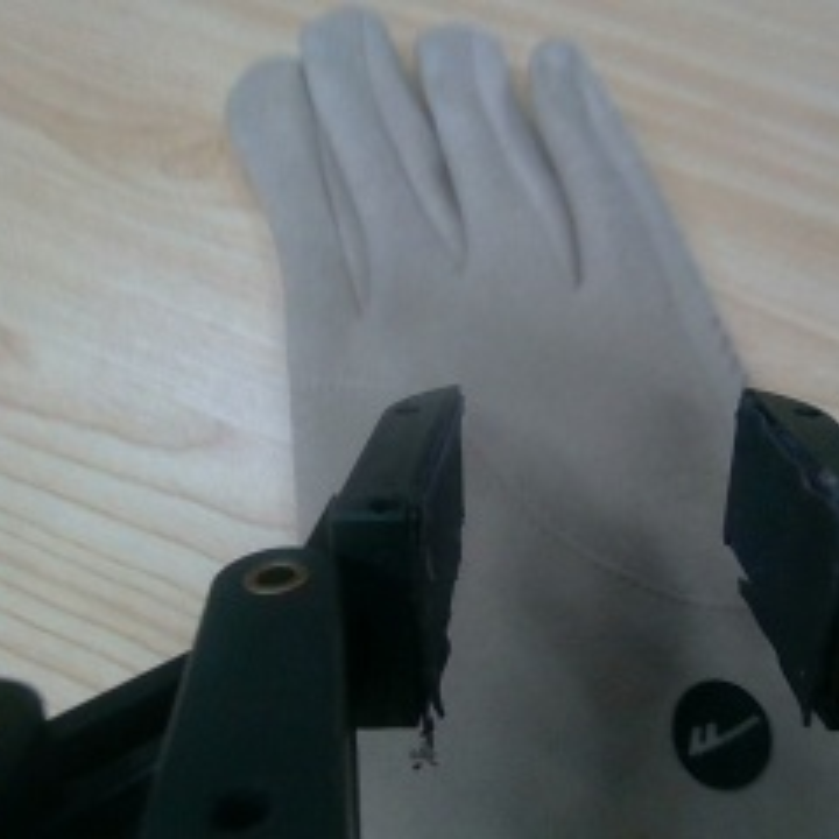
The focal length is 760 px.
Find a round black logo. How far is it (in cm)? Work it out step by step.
Location: (721, 725)
Edge pixels: (687, 768), (754, 701)
Apparent size = √((754 - 687)² + (768 - 701)²) = 95 px
True size ≈ 1.4 cm
Depth = focal length × true size / apparent size = 760 × 1.4 / 95 = 11.2 cm
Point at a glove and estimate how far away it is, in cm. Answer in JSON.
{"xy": [491, 274], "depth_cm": 14.6}
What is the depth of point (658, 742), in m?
0.11
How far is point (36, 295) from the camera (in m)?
0.16
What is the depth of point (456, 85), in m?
0.17
